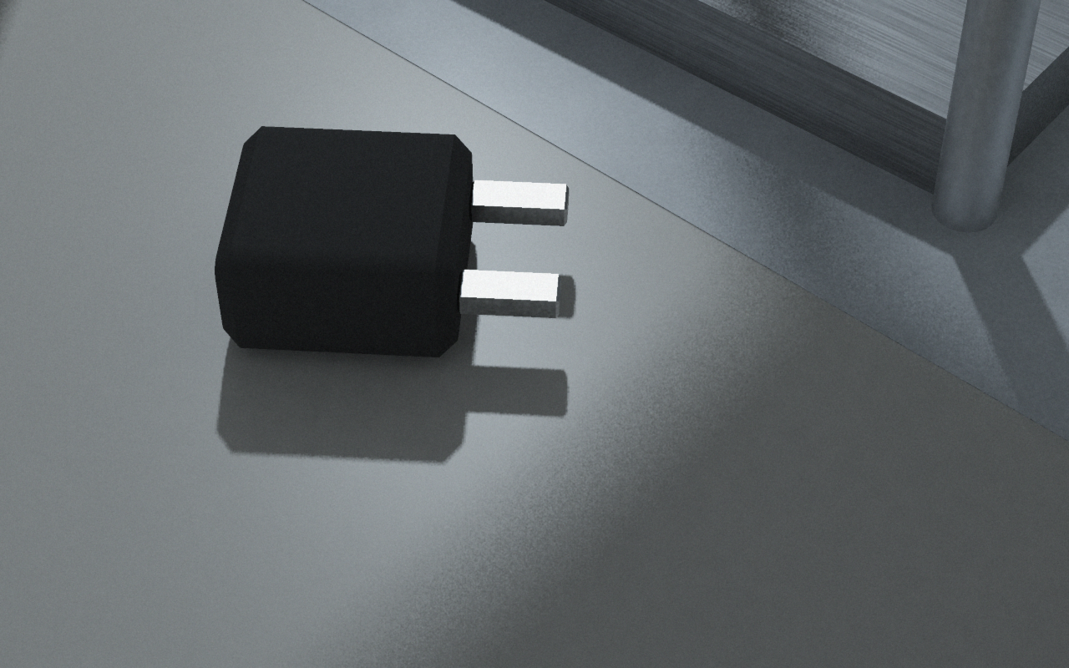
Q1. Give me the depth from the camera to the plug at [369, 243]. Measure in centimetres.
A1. 35.2 centimetres.

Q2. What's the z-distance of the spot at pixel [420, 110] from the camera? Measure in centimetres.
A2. 40.9 centimetres.

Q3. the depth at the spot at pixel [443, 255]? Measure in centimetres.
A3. 35.2 centimetres.

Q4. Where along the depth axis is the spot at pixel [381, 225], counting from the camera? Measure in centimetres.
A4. 35.5 centimetres.

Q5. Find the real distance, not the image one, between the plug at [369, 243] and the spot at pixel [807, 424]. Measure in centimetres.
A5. 7.7 centimetres.

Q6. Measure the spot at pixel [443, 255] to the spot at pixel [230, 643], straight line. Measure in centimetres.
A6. 7.1 centimetres.

